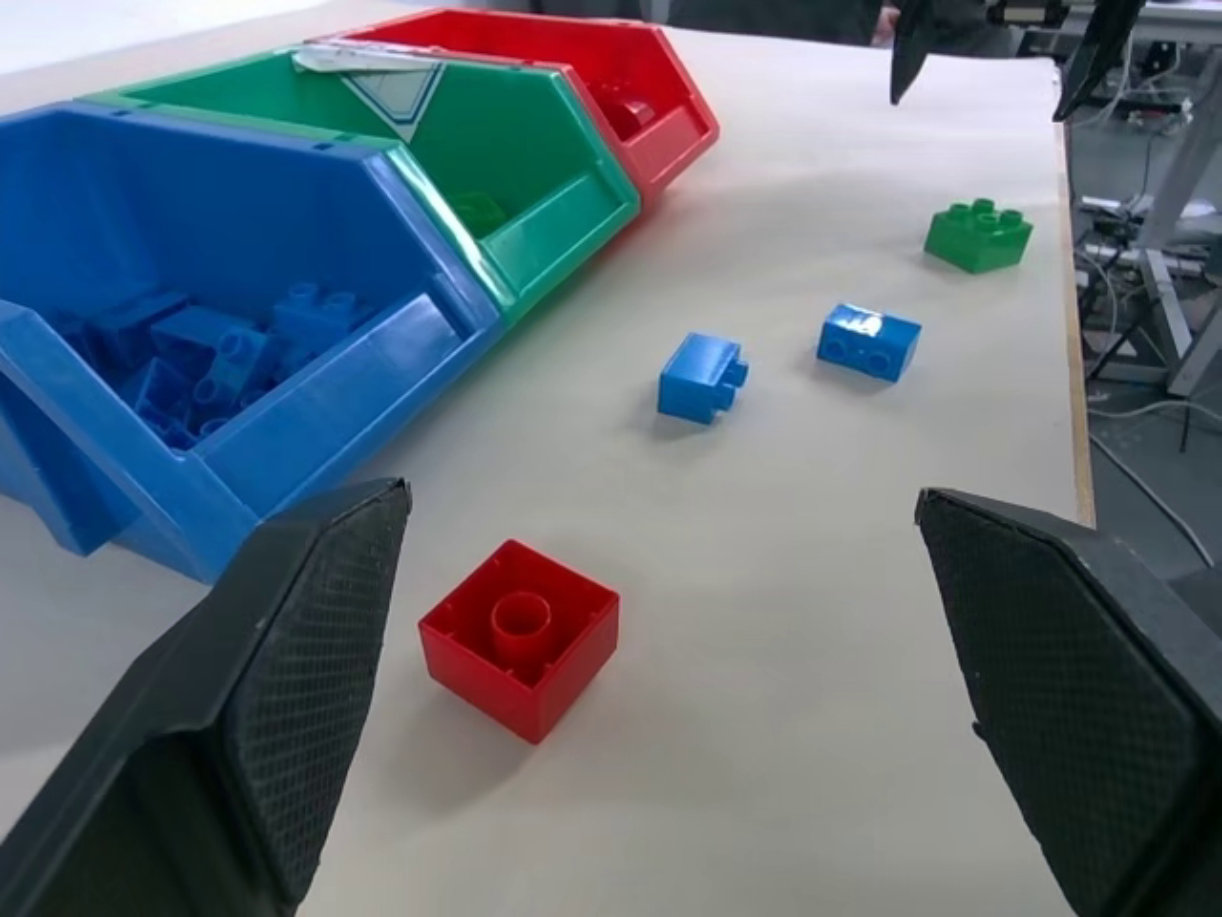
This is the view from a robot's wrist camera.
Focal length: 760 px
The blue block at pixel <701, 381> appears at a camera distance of 24.8 cm.
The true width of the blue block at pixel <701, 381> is 2.6 cm.
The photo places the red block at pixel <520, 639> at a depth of 15.8 cm.
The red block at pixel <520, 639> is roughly 3.6 cm across.
